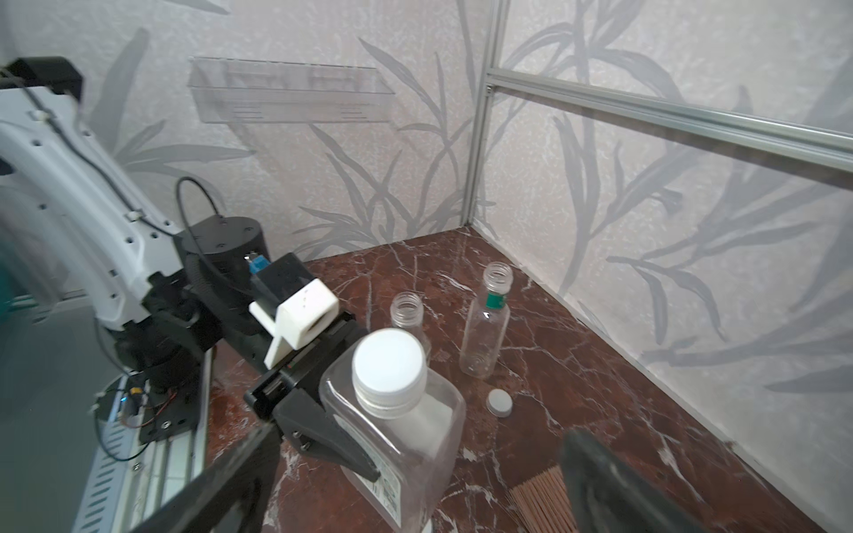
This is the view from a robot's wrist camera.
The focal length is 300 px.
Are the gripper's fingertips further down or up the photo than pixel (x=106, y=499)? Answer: The gripper's fingertips are further up in the photo.
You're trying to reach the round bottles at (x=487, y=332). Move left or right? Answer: To bring the tool in line with the round bottles at (x=487, y=332), nudge it right.
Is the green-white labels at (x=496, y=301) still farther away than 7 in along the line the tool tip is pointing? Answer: yes
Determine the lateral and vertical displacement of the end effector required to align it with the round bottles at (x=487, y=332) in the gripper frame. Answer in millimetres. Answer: To center the round bottles at (x=487, y=332) on the tool axis, the gripper moves 107 mm right and 205 mm down.
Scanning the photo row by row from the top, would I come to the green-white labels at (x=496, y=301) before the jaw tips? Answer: Yes.
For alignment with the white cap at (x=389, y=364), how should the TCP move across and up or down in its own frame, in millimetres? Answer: The alignment correction needed for the white cap at (x=389, y=364) in gripper coordinates is 15 mm left and 23 mm down.
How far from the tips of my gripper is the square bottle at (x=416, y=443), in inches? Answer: The gap from the gripper tips to the square bottle at (x=416, y=443) is around 3 in.
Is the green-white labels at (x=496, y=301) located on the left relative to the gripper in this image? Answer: no
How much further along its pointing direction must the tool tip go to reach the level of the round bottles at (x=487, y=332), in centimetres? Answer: Only counting the approach direction, the round bottles at (x=487, y=332) is forward of the fingertip plane by 32 cm.
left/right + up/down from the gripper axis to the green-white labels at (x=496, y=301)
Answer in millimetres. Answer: Aligning the claw with the green-white labels at (x=496, y=301) in the gripper's own frame takes 114 mm right and 149 mm down.
